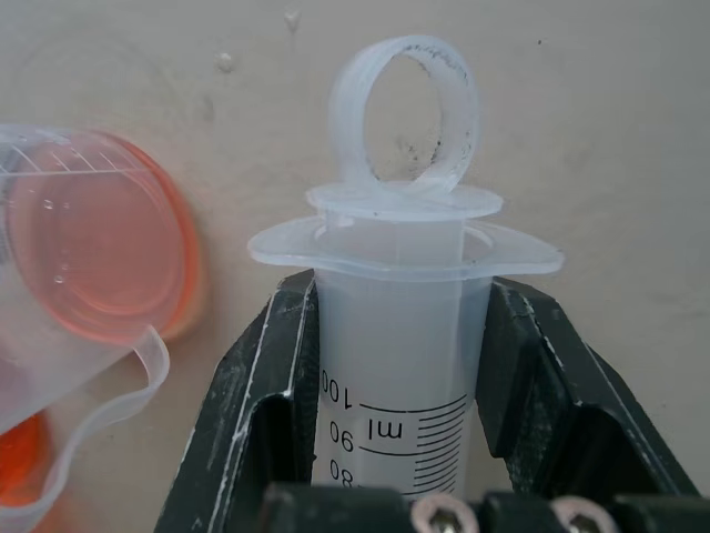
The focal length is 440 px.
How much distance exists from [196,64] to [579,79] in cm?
9.3

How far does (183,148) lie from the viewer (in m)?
0.121

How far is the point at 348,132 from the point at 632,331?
7.8 cm

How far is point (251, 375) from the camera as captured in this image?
0.215ft

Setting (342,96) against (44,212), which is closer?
(342,96)

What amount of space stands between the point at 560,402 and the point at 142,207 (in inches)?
4.44

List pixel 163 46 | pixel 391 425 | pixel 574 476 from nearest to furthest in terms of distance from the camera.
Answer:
pixel 574 476 → pixel 391 425 → pixel 163 46

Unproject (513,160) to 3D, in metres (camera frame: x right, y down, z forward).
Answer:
(0.036, -0.023, 0.096)

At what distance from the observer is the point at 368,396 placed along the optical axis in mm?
84

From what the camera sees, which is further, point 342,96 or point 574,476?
point 342,96

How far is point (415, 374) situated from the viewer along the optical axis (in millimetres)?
81

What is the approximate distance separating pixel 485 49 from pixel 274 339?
2.93 inches

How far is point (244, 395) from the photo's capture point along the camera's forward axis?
63 millimetres

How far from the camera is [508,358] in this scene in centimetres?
7.3

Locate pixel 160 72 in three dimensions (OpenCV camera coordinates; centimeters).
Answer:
(-5.1, -5.2, 11.8)

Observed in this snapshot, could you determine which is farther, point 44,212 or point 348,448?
point 44,212

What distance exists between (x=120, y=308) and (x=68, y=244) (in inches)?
0.93

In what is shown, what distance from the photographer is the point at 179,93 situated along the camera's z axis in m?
0.119

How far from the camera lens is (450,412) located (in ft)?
0.283

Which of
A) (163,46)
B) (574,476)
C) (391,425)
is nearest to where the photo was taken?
(574,476)

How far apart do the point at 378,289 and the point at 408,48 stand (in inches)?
1.82

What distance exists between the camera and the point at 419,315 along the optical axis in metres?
0.078

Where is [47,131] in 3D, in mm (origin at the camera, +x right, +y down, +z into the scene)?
(-87, -39, 127)
